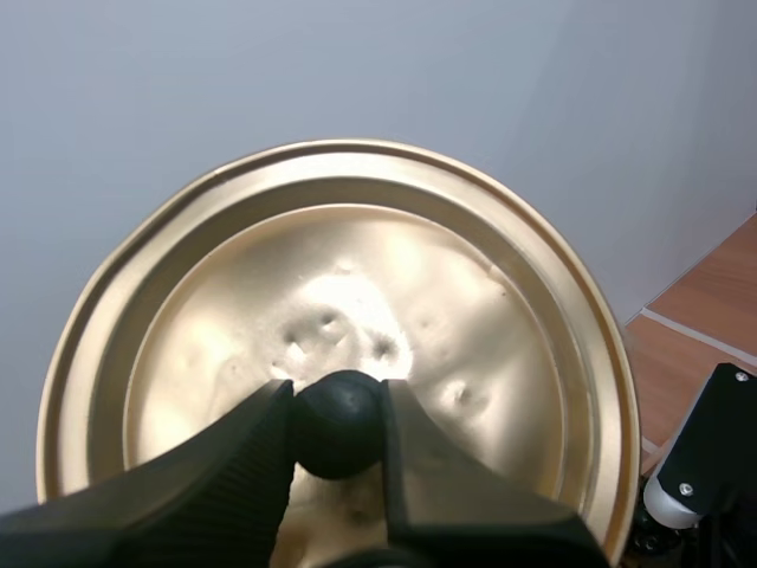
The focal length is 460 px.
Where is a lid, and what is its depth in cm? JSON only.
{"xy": [311, 259], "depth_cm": 15.2}
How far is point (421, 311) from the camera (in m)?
0.15
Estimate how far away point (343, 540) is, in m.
0.13
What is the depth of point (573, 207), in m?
0.49
